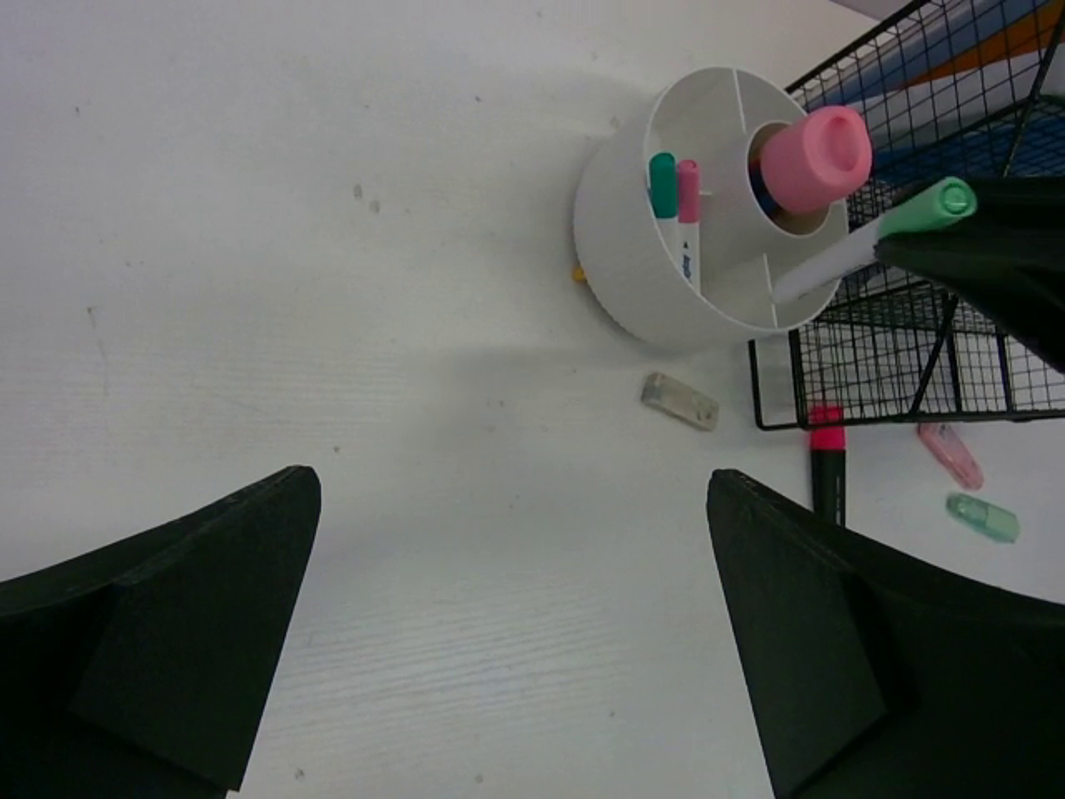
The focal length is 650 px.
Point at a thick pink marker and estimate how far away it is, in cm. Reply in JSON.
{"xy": [816, 162], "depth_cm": 29.1}
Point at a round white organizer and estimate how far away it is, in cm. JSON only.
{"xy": [716, 117], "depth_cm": 36.5}
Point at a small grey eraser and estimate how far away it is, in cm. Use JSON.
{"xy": [668, 395], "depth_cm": 41.2}
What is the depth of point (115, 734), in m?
0.079
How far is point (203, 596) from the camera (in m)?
0.100
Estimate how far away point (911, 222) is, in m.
0.199
